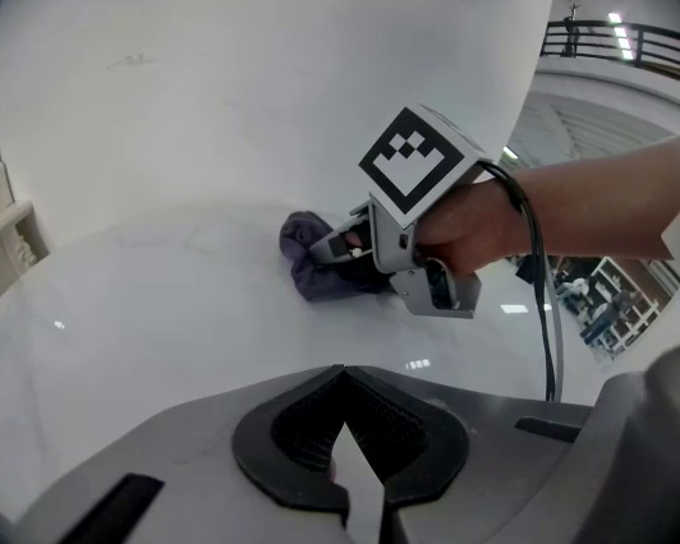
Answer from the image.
The estimated depth of point (321, 367) from the camera is 0.16 meters.
Between point (407, 164) and point (246, 138), the one that lies farther from the camera is point (246, 138).
Of point (224, 355) and point (184, 249), the more distant from the viewpoint is point (184, 249).
From where the picture was taken, point (211, 134) is about 0.25 meters away.
Point (318, 113) lies at roughly 0.27 meters from the camera.
